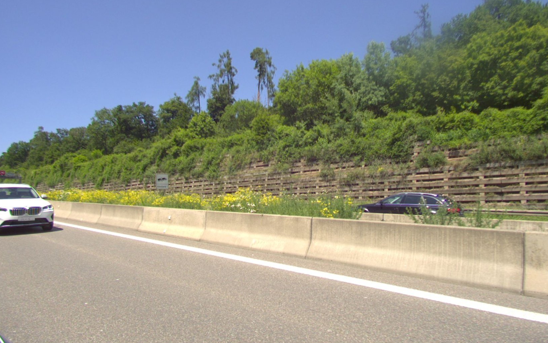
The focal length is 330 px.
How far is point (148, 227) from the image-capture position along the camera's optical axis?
35.6 feet

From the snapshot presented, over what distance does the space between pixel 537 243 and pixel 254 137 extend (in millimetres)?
37765

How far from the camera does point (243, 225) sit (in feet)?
26.3

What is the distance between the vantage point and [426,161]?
27707 mm

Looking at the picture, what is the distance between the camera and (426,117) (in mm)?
35794

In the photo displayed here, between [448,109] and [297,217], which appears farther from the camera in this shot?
[448,109]

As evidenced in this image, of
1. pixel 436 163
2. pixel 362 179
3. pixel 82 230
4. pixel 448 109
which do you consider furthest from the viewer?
pixel 448 109

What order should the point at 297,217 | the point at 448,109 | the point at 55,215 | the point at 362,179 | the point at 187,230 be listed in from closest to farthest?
1. the point at 297,217
2. the point at 187,230
3. the point at 55,215
4. the point at 362,179
5. the point at 448,109

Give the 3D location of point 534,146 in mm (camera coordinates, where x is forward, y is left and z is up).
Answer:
(23273, -17929, 1691)

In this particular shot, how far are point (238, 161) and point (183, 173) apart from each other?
11.9 meters

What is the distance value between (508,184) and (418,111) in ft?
41.5

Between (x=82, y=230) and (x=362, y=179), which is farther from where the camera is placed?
(x=362, y=179)

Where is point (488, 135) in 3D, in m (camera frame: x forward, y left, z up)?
(25.49, -16.15, 2.67)

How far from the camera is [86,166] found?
77.4 metres

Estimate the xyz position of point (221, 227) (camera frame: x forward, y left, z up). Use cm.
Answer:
(856, 136, -141)

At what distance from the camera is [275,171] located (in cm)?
3826

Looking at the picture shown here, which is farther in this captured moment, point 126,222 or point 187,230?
point 126,222

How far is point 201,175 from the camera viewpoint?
4715 centimetres

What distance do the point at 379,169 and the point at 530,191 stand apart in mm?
10686

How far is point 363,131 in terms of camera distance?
32218mm

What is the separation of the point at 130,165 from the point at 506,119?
57.9 metres

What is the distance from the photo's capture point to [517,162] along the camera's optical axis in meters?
23.6

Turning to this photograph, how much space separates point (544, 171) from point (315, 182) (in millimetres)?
18161
